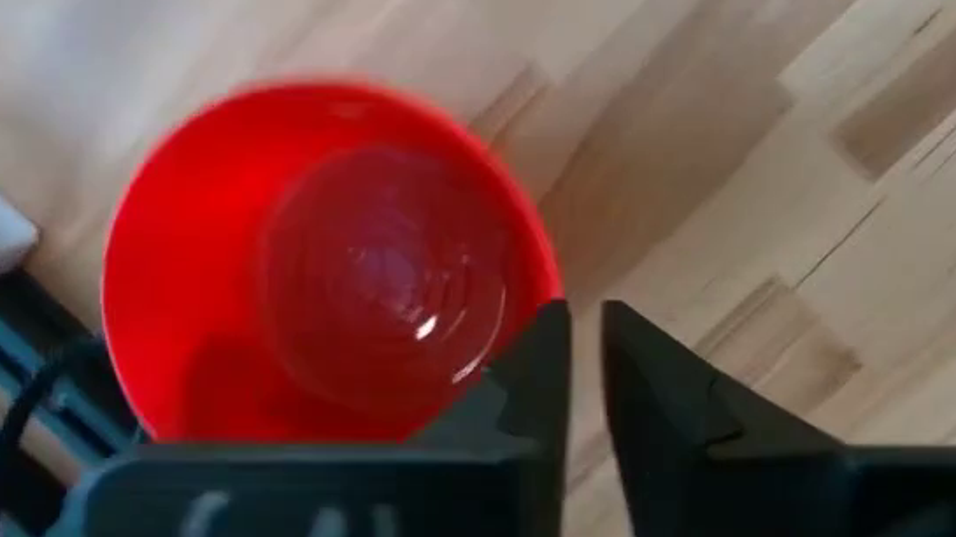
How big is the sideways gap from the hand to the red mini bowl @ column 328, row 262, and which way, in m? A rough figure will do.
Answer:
left 0.07 metres
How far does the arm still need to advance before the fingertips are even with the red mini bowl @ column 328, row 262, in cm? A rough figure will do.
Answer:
6 centimetres
